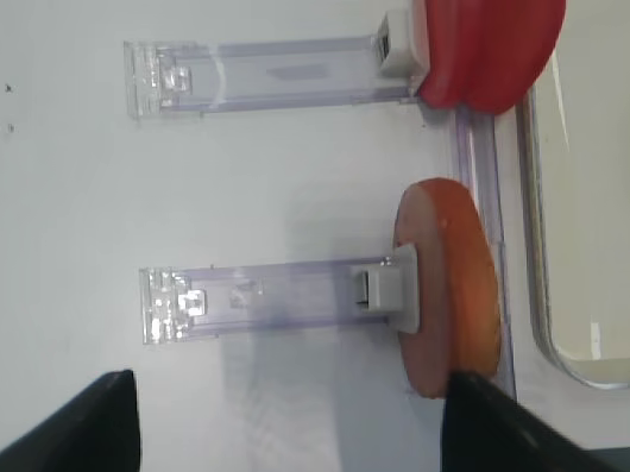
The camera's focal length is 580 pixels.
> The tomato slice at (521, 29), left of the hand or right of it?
right
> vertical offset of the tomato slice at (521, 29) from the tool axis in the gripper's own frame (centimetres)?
up 7.0
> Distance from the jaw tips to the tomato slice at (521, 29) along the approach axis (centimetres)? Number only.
14.6
